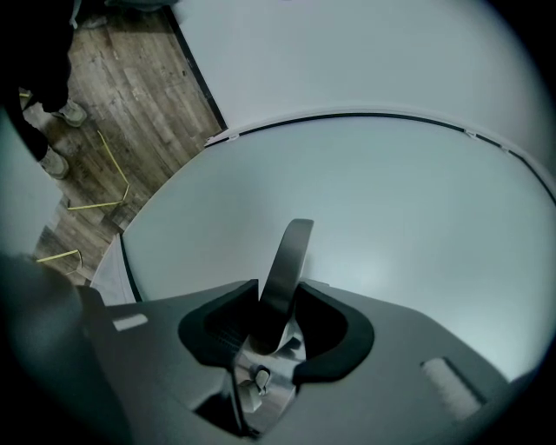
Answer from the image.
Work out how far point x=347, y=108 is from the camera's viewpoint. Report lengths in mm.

457 mm.

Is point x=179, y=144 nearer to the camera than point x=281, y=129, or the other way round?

Point x=281, y=129.

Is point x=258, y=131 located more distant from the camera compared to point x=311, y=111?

Yes.

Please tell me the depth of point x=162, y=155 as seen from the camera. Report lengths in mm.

634 mm.

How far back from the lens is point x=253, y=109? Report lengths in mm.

685 mm.

